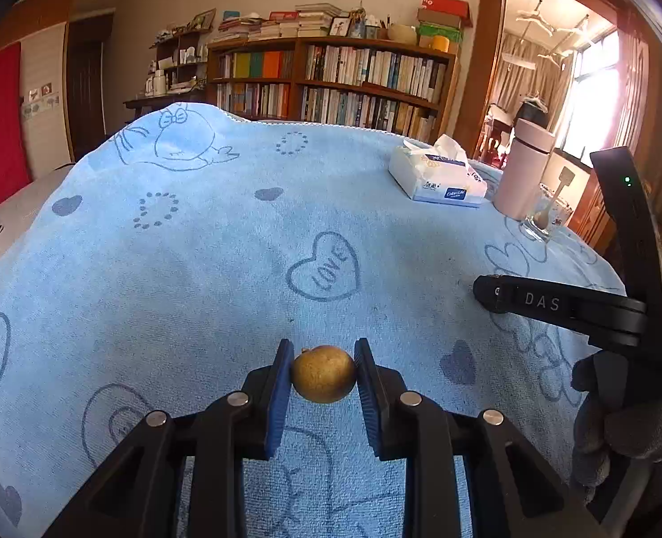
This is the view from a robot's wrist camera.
Can you tell if the spot at 152,85 is more than 100 cm away from the camera?
Yes
How far apart, point to point, are the spot at 243,125 and the spot at 338,474?
Roughly 49.7 cm
Which is nearer to the camera, would you say: the spot at 251,197 or the spot at 302,493?
The spot at 302,493
I want to know how far the spot at 302,493 is from the spot at 507,136.
Roughly 329.1 cm
Which is farther out, the spot at 338,474 or the spot at 507,136?
The spot at 507,136
Tell me the depth offset from the spot at 243,125 to the spot at 275,86.
Roughly 95.9 cm
